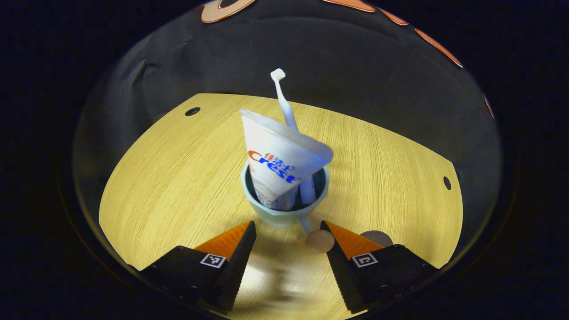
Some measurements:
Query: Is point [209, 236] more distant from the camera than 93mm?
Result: yes
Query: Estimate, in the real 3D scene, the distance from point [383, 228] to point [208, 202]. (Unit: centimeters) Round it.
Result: 31cm
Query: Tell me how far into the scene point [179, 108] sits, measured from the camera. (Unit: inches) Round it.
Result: 16in
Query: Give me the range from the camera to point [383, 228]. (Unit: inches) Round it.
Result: 7in
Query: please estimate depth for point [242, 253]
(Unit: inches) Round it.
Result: 4in
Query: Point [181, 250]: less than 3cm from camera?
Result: no
